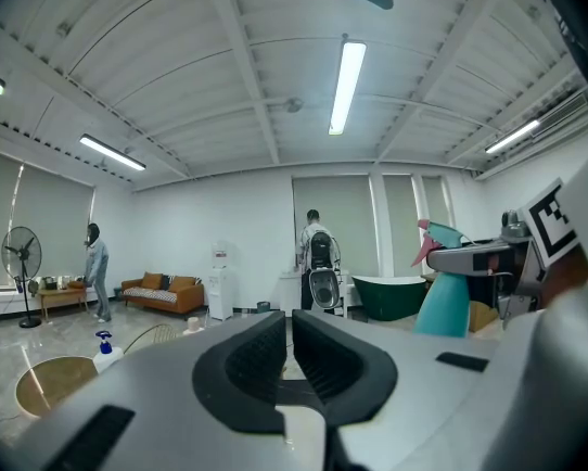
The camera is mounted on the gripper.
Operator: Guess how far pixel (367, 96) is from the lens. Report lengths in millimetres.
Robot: 1326 millimetres.
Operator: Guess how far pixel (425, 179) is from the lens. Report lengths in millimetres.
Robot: 2937 millimetres.
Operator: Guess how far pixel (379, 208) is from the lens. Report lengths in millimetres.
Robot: 2882 millimetres.
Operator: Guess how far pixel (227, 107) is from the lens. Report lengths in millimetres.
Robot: 1548 millimetres.
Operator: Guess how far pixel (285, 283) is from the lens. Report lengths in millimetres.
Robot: 2361 millimetres.
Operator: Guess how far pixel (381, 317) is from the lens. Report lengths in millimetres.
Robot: 2196 millimetres.
